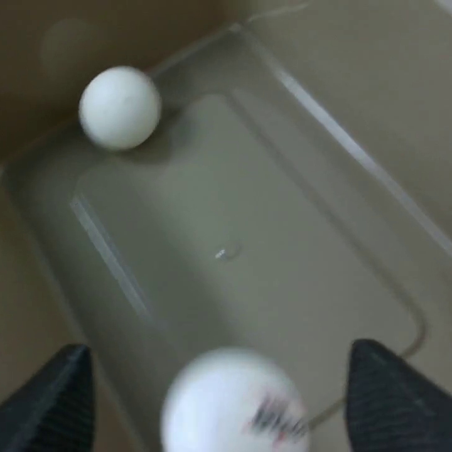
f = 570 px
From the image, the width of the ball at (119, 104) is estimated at 4.4 cm.
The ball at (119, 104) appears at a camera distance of 27.9 cm.
